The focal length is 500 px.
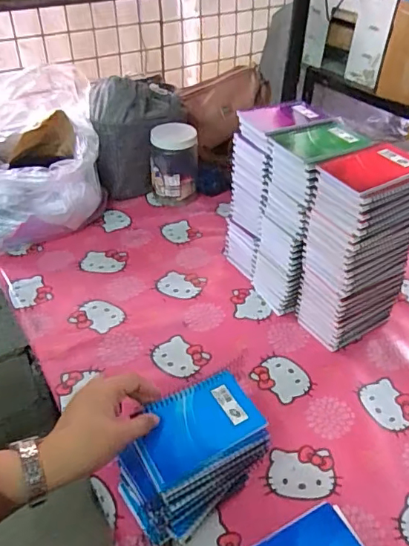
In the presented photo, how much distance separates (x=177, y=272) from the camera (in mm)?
909

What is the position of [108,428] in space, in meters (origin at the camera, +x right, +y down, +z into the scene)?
(-0.094, 0.150, 0.489)

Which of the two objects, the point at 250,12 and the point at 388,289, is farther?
the point at 250,12

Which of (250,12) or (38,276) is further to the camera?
(250,12)

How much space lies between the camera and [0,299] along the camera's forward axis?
1155mm

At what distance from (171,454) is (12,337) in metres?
0.820

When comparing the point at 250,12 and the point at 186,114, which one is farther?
the point at 250,12

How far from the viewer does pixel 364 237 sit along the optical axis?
2.079 feet

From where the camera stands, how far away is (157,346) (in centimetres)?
77.4

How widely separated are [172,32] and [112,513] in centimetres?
101.5

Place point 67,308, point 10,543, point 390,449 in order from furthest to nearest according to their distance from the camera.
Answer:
point 10,543
point 67,308
point 390,449

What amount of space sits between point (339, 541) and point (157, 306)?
526 millimetres

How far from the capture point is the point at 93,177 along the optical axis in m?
0.978

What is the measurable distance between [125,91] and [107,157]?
0.139 meters

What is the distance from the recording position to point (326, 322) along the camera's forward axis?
0.749 meters

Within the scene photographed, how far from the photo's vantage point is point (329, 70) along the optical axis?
1.324 metres

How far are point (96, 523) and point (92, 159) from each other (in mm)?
901

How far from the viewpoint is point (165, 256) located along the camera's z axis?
0.953 meters

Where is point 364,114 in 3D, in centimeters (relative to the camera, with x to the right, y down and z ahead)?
(52.2, -52.1, 160.3)

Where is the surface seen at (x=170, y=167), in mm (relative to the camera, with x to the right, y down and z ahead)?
(-72, -223, 1041)

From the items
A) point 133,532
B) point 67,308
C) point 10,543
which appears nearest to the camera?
point 133,532

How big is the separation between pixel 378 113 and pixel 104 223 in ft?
3.417

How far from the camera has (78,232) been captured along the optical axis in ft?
3.276
